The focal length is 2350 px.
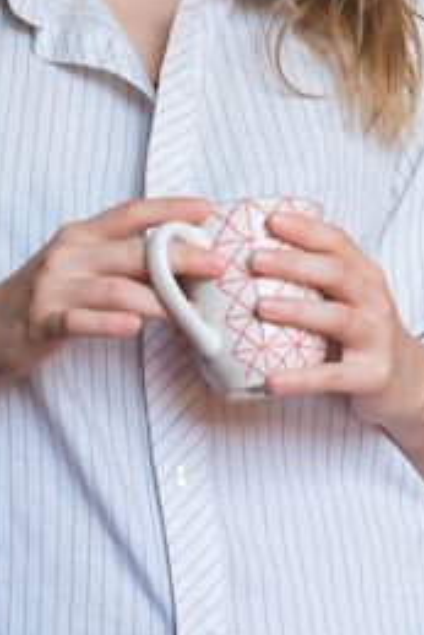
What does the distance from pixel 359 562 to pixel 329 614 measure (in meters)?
0.03

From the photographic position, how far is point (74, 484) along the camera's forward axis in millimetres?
1077

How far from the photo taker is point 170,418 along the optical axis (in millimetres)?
1082

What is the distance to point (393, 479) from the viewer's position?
1142 millimetres

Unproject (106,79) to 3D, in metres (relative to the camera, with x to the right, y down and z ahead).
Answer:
(-0.05, -0.12, 1.14)

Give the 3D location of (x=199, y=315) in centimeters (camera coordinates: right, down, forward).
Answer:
(-1, 0, 101)

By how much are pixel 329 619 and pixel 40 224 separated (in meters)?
0.23

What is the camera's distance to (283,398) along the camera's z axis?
1.11 meters

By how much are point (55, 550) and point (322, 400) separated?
151 millimetres

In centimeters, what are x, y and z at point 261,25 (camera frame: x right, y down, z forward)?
(2, -15, 120)

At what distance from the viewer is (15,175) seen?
112 centimetres

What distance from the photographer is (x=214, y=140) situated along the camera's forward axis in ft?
3.77

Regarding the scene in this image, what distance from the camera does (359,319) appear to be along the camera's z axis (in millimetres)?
1033

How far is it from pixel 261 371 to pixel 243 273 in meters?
0.04

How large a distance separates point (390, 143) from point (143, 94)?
0.46 feet

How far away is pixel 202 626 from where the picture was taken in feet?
3.48

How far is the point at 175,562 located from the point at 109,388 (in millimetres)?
88

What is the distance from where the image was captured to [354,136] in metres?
1.18
